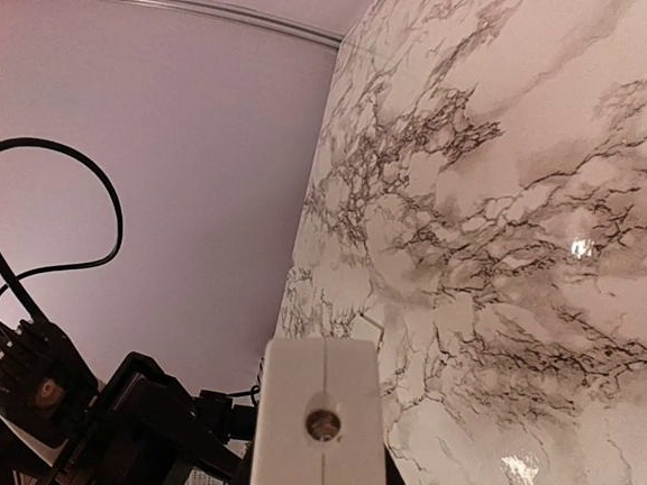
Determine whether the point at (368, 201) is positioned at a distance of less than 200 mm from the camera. No
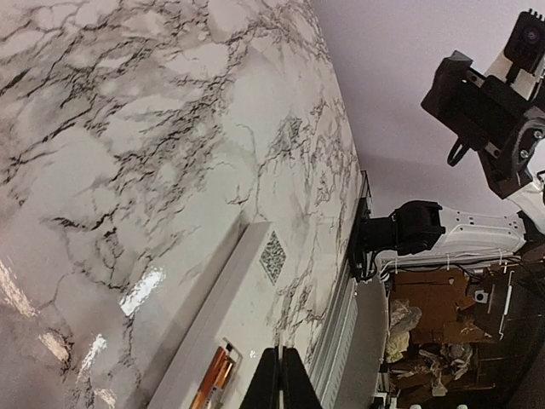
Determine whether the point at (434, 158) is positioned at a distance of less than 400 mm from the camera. No
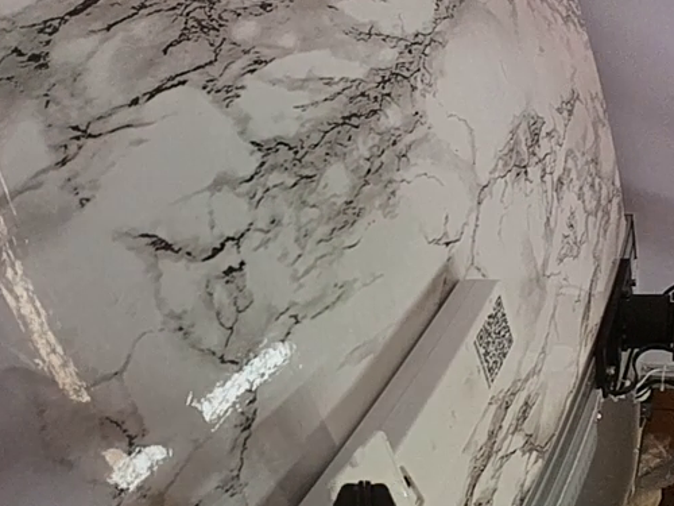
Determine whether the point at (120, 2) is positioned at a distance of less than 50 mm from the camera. No
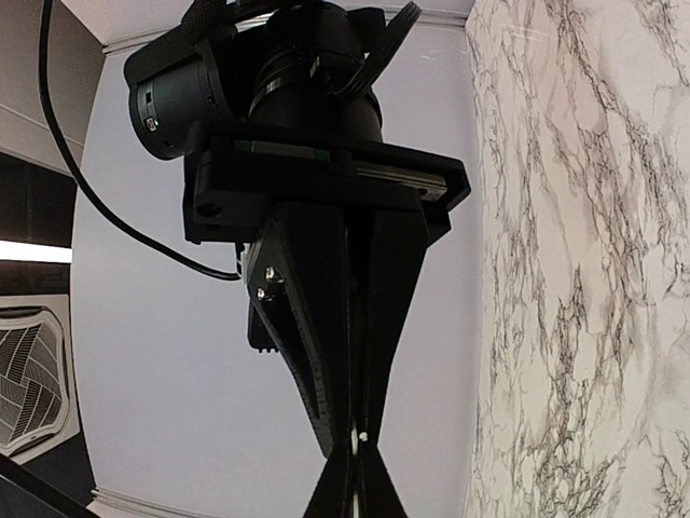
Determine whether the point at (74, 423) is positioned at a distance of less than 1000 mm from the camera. No
